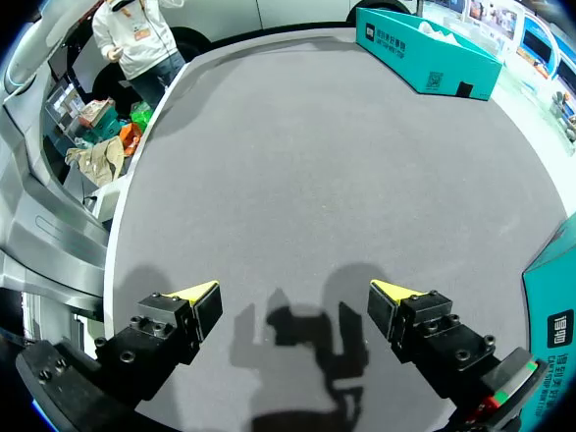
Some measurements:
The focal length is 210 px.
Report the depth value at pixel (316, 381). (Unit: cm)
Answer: It's about 15.5 centimeters away.
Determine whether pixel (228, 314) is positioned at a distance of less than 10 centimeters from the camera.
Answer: Nope.
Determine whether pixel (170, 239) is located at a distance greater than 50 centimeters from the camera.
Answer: Nope.
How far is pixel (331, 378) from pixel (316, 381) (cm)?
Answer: Roughly 1.5 centimeters in a straight line.
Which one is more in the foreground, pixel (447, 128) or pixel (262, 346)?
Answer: Pixel (262, 346) is nearer.
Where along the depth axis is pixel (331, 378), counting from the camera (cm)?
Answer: About 15.5 centimeters.
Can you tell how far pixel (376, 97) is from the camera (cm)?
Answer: Maybe 32.4 centimeters.
